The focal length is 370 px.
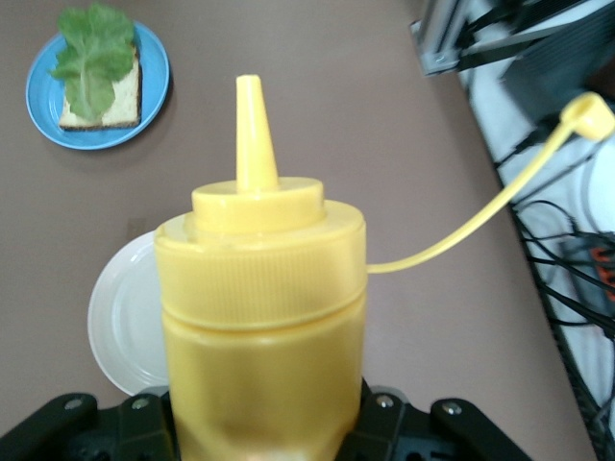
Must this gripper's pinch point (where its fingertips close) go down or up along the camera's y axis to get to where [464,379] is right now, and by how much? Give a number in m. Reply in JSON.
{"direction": "down", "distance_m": 0.105}

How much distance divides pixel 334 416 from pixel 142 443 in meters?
0.049

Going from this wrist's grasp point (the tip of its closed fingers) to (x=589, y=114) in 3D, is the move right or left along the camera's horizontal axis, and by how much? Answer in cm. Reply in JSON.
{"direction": "right", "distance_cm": 10.6}

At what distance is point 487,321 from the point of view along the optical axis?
42.3 centimetres

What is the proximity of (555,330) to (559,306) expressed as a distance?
0.028 m

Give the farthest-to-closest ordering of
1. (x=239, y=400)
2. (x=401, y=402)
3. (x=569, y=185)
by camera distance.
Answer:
(x=569, y=185), (x=401, y=402), (x=239, y=400)

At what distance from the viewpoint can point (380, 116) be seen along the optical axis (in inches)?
19.00

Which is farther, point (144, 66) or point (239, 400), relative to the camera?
point (144, 66)

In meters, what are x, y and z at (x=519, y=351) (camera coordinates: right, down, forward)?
(0.235, 0.135, 0.414)

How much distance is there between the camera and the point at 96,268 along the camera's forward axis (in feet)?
1.525

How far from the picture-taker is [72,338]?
44.9cm

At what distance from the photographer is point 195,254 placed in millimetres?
82

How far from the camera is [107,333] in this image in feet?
1.415

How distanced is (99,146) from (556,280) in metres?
0.579

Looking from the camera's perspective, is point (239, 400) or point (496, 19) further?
point (496, 19)

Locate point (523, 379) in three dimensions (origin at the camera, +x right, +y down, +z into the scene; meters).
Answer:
(0.236, 0.164, 0.408)

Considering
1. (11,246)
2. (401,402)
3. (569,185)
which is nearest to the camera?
(401,402)

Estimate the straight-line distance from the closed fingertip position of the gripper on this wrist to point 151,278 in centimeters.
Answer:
34.0

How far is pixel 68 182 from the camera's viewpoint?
491 mm

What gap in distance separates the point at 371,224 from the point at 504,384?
0.231 m

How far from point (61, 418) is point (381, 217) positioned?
15.56 inches

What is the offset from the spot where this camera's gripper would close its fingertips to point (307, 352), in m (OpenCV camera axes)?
(0.010, -0.030, -0.073)

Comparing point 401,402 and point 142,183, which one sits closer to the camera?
point 401,402

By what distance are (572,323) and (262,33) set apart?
1.763ft

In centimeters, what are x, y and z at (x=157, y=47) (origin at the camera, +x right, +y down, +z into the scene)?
(-20.9, -25.2, 50.3)

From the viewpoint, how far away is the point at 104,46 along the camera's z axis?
48.5 cm

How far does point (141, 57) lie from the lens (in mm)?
513
